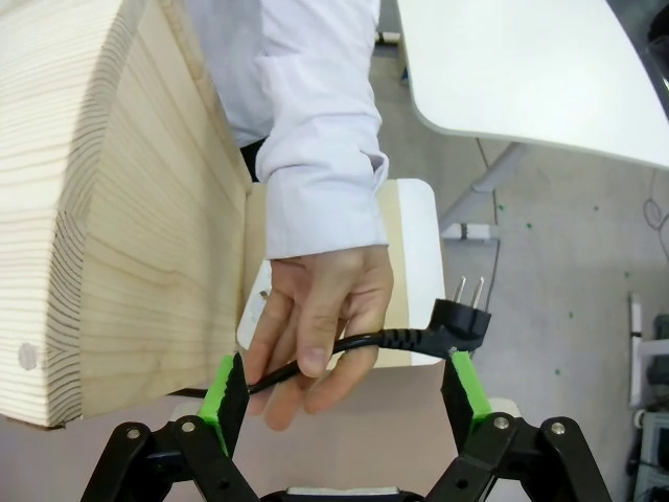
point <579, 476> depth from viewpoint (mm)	66
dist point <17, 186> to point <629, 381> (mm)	1973
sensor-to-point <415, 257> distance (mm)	391
